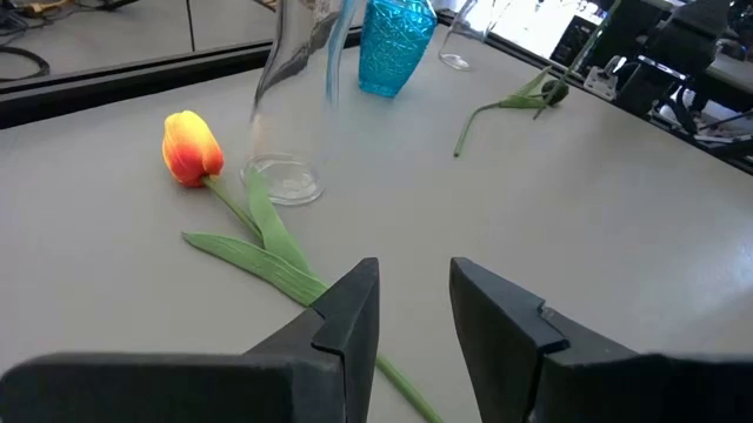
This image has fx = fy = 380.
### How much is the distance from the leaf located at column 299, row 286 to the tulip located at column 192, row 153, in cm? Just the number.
10.3

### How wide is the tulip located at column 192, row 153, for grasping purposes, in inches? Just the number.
1.2

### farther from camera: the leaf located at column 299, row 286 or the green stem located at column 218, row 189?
green stem

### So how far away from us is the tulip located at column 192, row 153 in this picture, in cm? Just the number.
22.4

